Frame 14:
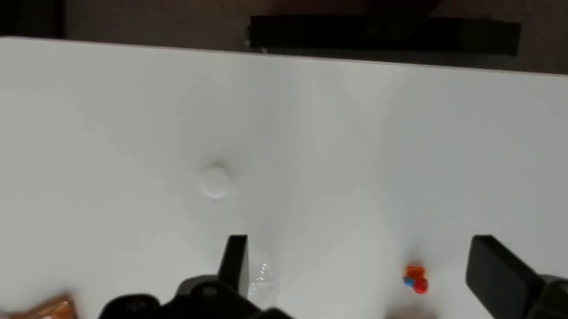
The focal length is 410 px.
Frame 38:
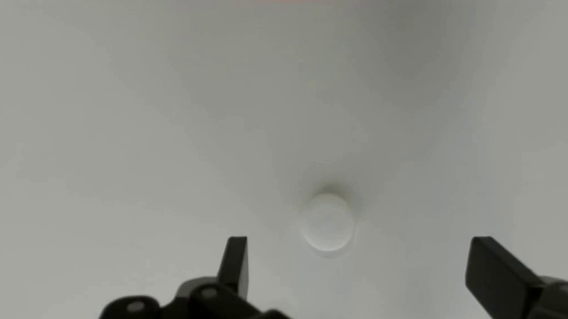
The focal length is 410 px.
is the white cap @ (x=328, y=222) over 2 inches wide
no
